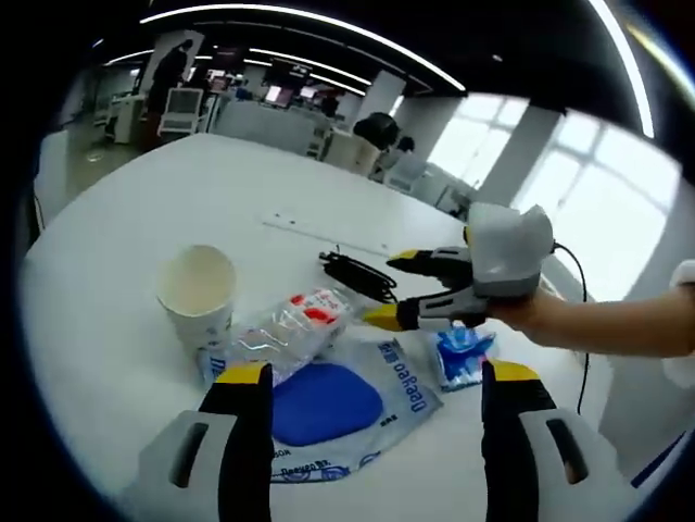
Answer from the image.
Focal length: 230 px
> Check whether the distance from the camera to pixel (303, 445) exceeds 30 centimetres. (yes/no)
No.
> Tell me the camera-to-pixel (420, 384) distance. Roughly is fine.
22 centimetres, roughly.
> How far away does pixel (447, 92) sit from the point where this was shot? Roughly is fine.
Its depth is about 373 centimetres.
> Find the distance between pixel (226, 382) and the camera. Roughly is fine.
Close to 7 centimetres.
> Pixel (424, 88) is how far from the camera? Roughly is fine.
429 centimetres, roughly.
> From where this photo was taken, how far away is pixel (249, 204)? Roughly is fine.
Around 39 centimetres.
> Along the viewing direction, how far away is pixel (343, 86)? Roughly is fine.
It's 451 centimetres away.
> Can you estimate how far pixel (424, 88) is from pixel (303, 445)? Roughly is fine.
About 626 centimetres.
